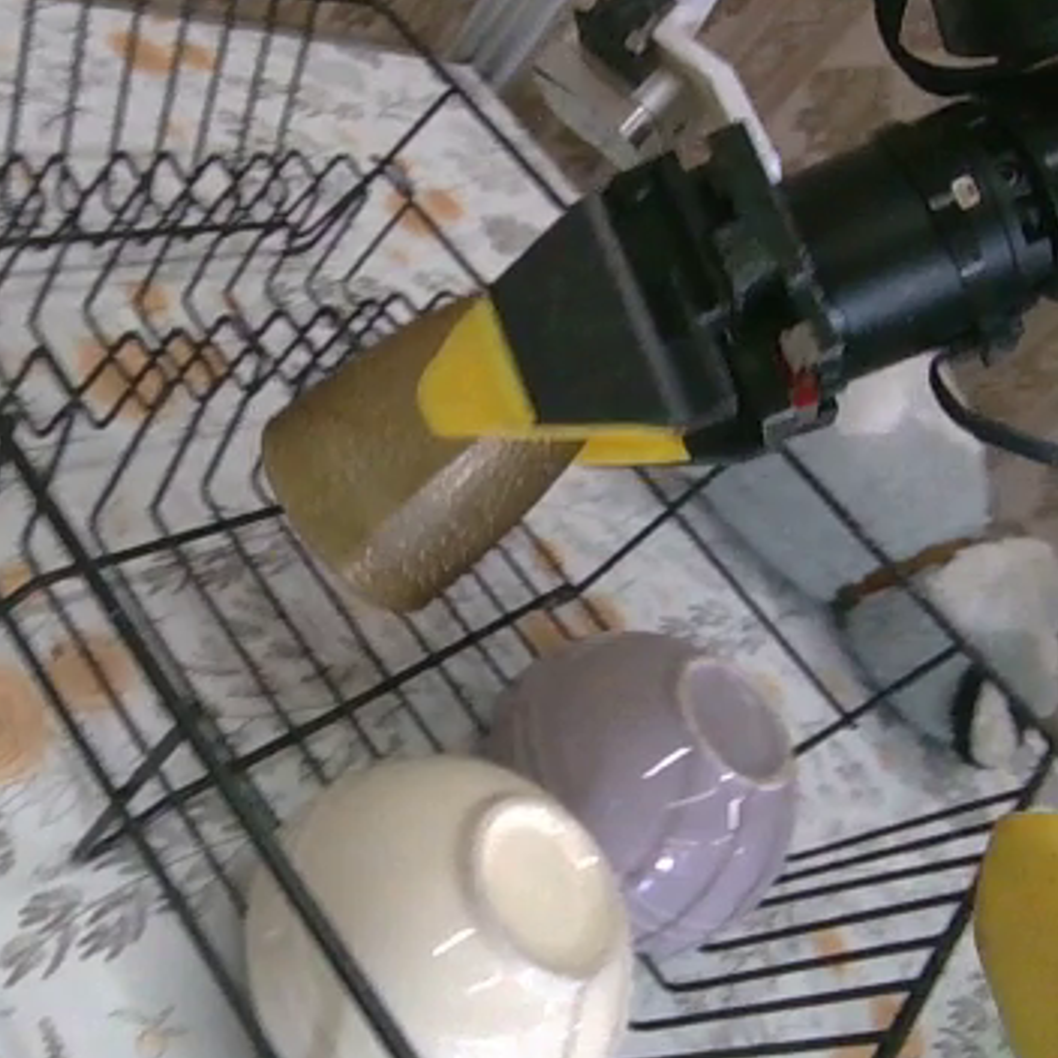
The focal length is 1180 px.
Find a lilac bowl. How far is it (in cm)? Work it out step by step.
Location: (653, 737)
Edges: (567, 650), (762, 898)
Size in pixels = √((762 - 567)² + (898 - 650)²) = 315 px
Real size ≈ 10.3 cm
Depth = focal length × real size / size in pixels = 1180 × 10.3 / 315 = 38.6 cm
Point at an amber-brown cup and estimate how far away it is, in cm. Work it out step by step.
Location: (398, 506)
Edges: (343, 363), (483, 551)
Size in pixels = √((483 - 343)² + (551 - 363)²) = 234 px
Real size ≈ 6.5 cm
Depth = focal length × real size / size in pixels = 1180 × 6.5 / 234 = 32.8 cm
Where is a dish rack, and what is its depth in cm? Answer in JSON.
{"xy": [130, 244], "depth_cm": 54.3}
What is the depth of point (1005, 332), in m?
0.283
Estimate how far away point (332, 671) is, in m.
0.438
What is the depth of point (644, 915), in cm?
38.0
